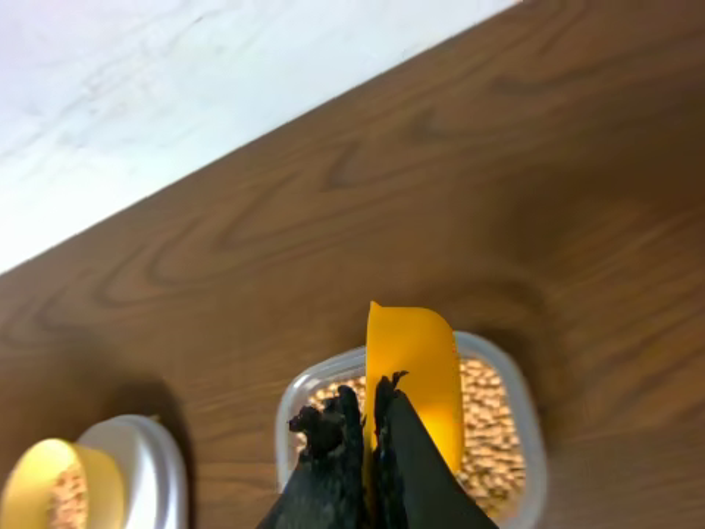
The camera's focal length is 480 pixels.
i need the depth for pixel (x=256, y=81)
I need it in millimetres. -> 447 mm from the camera.
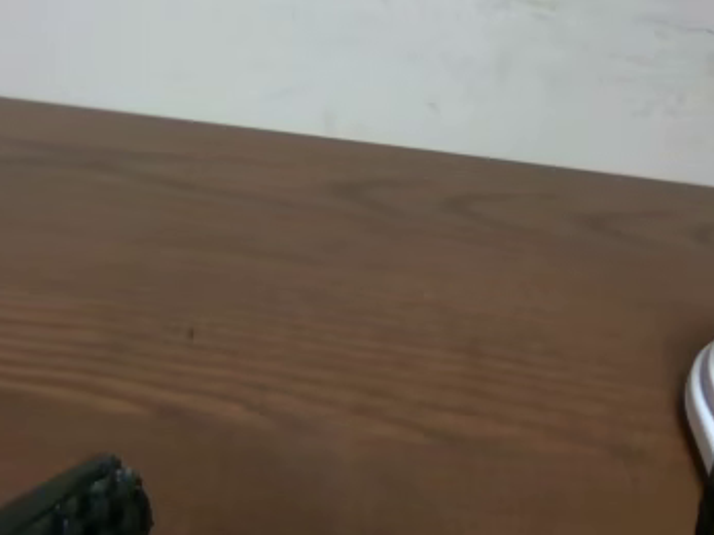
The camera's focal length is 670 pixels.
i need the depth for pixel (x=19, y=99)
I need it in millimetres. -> 619 mm from the camera.
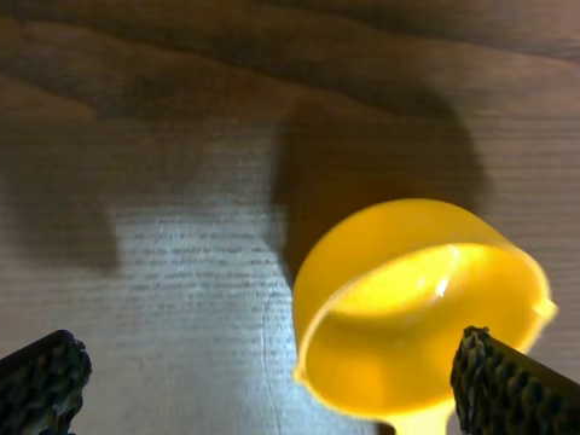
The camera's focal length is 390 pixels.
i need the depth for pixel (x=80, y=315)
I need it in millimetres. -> 117 mm from the camera.
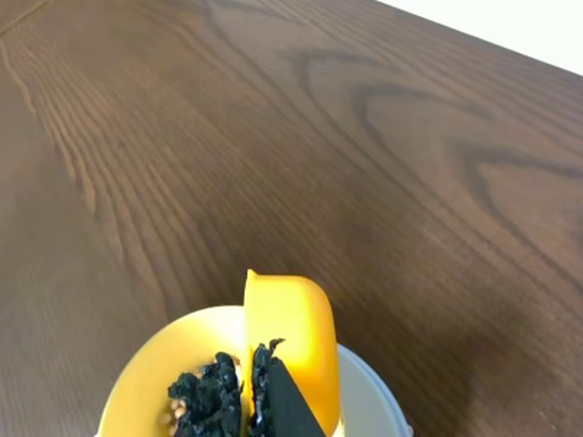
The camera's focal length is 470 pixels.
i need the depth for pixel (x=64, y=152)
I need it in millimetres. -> 491 mm from the camera.
